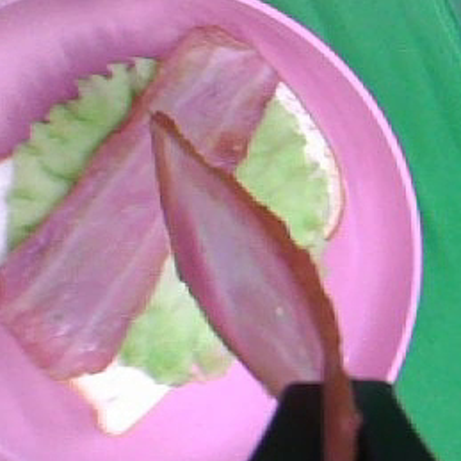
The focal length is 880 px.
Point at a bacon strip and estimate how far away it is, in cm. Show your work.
Pixel: (72, 287)
Endpoints: (29, 353), (241, 43)
Apparent size = sqrt((241 - 29)^2 + (353 - 43)^2) = 376 px
Actual size: about 13.4 cm
Distance from the camera = focal length * actual size / apparent size = 880 * 13.4 / 376 = 31.4 cm
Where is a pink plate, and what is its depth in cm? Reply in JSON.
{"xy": [0, 440], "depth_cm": 30.8}
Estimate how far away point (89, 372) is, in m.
0.30
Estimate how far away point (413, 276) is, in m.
0.35
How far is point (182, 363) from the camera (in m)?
0.32
